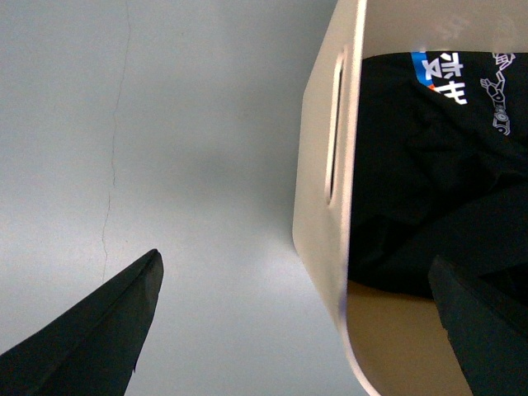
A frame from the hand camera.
tool tip to the garment at (440,186) ... 25.3 cm
